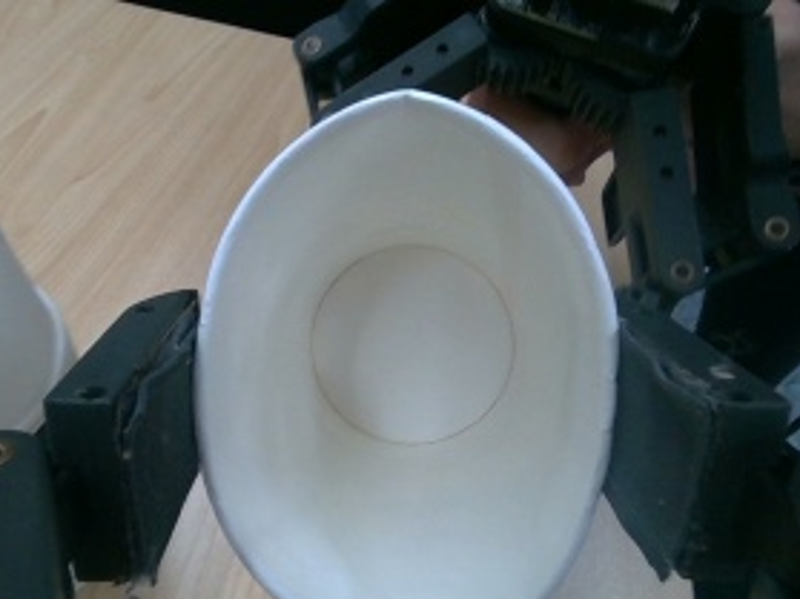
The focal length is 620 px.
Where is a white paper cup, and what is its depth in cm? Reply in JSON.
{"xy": [405, 333], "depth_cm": 14.0}
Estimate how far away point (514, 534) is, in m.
0.10
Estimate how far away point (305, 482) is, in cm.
11.4
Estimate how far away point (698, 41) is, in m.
0.15
